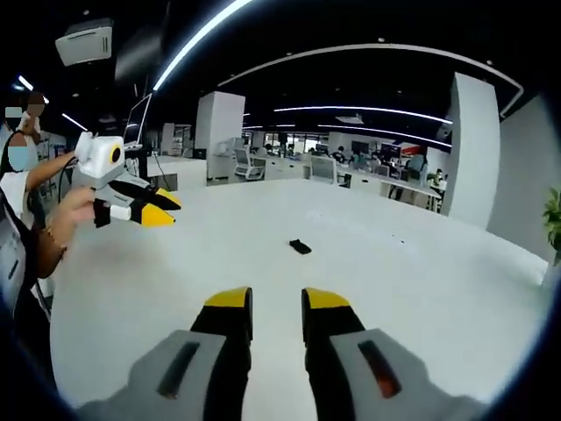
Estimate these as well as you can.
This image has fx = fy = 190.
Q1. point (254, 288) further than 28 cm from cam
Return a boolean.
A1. False

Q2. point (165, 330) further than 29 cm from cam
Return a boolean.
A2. False

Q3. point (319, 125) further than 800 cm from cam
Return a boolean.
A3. False

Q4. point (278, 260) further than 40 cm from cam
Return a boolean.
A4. False

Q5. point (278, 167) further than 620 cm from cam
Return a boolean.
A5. False

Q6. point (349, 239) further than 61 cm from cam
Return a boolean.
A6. False

